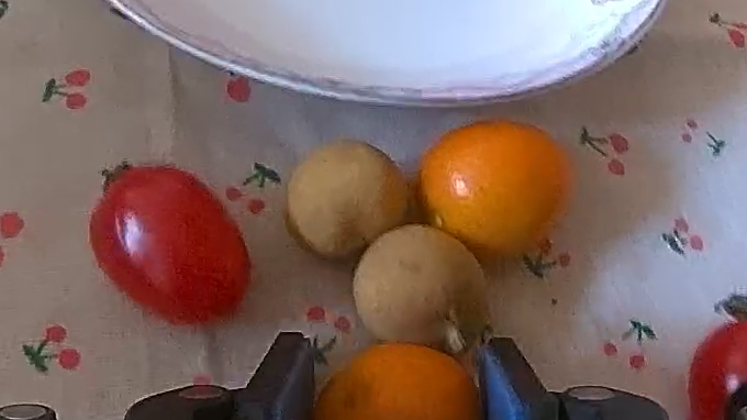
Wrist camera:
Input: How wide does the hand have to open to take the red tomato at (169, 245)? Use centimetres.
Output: approx. 3.7 cm
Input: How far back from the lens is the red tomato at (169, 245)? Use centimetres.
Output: approx. 16.1 cm
